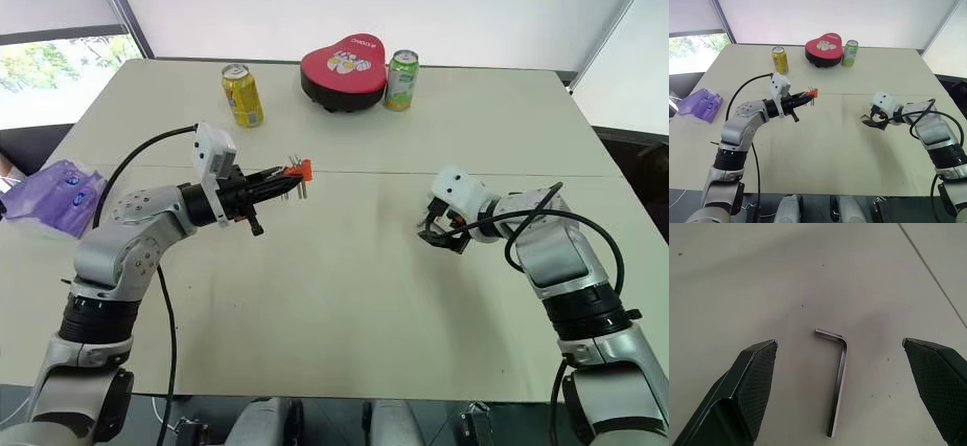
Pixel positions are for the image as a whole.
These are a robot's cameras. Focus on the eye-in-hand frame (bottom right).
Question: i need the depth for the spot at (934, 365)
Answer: 7.4 cm from the camera.

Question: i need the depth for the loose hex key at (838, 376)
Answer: 12.5 cm from the camera.

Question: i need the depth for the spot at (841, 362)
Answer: 12.8 cm from the camera.

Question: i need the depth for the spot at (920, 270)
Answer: 17.2 cm from the camera.

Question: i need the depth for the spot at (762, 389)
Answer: 7.7 cm from the camera.

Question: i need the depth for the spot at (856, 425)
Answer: 12.0 cm from the camera.

